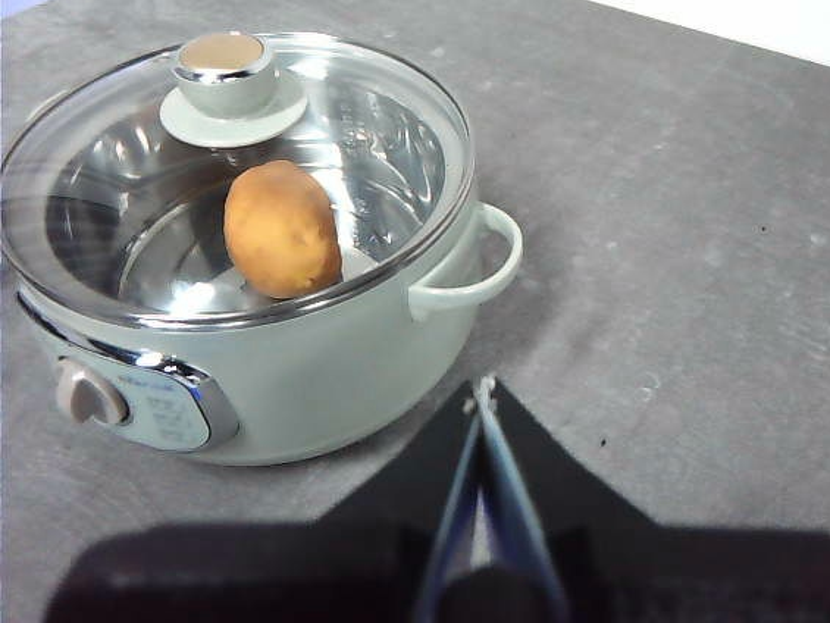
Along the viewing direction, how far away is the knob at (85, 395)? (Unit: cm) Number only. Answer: 30
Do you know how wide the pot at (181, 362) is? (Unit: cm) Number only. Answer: 22
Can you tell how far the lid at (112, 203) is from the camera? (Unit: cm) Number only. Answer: 40
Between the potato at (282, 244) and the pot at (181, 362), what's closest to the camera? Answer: pot
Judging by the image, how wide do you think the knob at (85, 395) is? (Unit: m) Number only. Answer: 0.03
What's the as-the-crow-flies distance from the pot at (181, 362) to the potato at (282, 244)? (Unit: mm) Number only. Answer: 96
